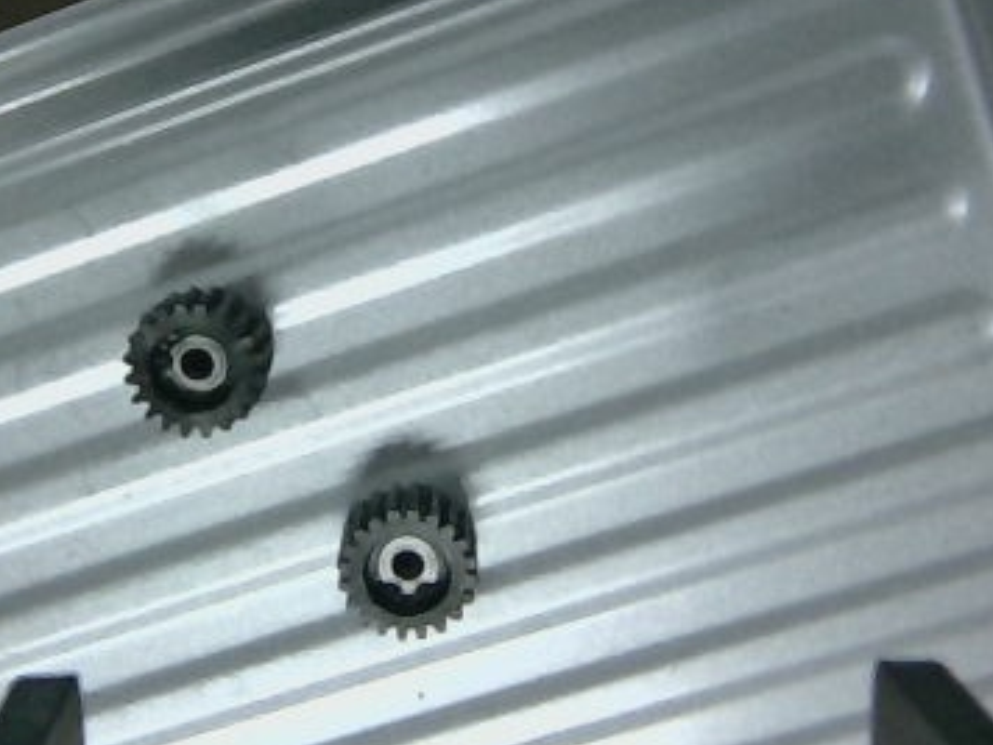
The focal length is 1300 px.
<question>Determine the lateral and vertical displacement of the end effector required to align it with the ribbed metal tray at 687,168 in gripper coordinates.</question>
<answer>right by 3.5 cm and up by 6.3 cm</answer>
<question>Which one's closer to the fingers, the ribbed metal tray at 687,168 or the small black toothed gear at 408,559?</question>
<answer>the small black toothed gear</answer>
